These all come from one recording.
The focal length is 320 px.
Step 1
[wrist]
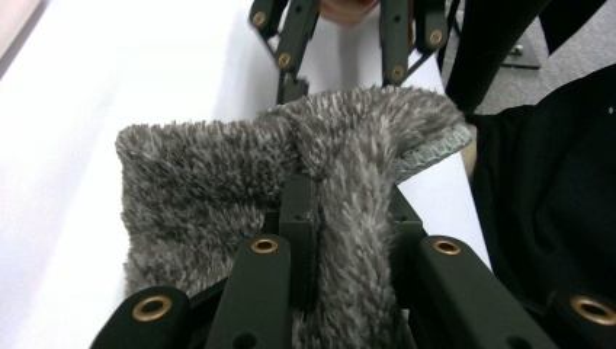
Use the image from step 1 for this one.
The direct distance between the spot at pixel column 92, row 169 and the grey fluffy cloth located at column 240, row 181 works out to 14.9 centimetres.
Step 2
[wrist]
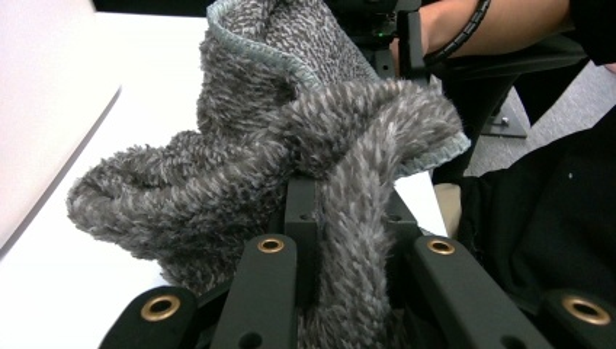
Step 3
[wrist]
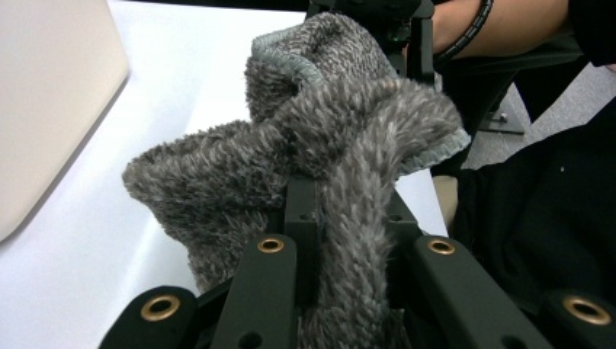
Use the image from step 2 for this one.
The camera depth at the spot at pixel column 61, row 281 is 21.5 centimetres.
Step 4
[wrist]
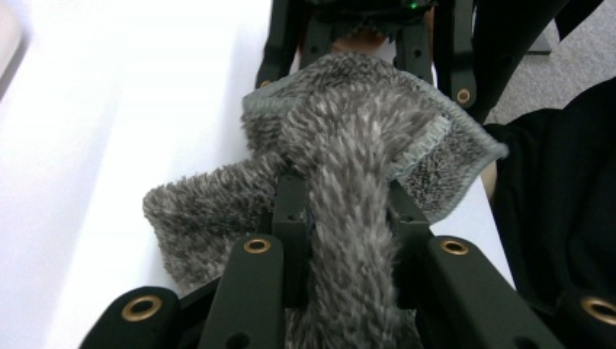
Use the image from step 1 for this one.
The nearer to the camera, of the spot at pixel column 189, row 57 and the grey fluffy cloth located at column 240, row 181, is the grey fluffy cloth located at column 240, row 181.
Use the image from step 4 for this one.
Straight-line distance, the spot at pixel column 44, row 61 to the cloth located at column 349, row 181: 27.4 centimetres.
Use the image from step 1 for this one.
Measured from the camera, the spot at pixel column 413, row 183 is 20.3 centimetres away.
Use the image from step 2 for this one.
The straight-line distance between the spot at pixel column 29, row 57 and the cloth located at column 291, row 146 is 24.9 centimetres.
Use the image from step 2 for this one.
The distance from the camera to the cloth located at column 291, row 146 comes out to 9.0 centimetres.
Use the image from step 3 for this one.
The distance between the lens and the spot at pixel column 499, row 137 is 130.8 centimetres.
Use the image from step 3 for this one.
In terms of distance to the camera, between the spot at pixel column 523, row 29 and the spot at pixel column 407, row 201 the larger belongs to the spot at pixel column 523, row 29.
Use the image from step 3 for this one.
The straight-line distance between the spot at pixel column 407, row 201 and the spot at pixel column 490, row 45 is 22.5 centimetres.
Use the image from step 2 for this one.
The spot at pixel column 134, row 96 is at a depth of 34.1 centimetres.
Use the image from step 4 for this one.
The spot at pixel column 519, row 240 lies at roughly 25.6 centimetres from the camera.
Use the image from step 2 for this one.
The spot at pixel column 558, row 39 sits 43.0 centimetres from the camera.
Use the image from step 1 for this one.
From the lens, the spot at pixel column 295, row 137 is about 9.4 centimetres away.
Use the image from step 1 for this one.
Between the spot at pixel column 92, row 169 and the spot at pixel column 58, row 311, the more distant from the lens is the spot at pixel column 92, row 169.
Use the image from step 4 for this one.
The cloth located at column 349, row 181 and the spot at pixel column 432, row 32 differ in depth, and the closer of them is the cloth located at column 349, row 181.
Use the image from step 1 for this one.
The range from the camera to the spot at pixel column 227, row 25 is 26.1 centimetres.
